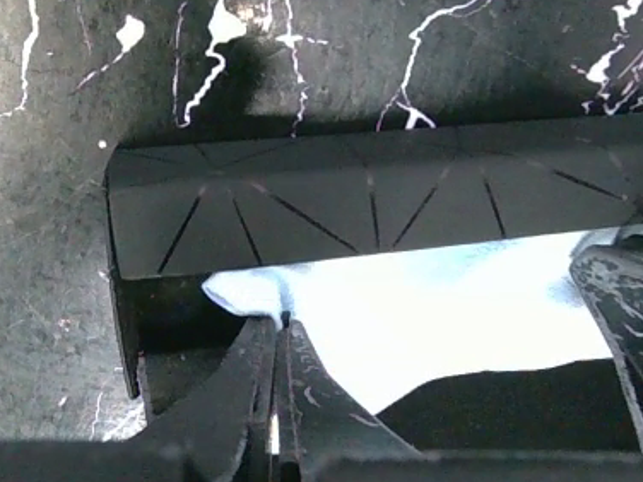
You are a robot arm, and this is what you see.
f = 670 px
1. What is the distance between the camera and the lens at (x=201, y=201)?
No lens visible.
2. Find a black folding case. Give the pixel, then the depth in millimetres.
(x=419, y=185), 146 mm
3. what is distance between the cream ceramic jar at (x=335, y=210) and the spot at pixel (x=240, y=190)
No cream ceramic jar in view.
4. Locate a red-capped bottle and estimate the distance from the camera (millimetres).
Not found.
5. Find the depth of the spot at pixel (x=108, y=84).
147 mm.
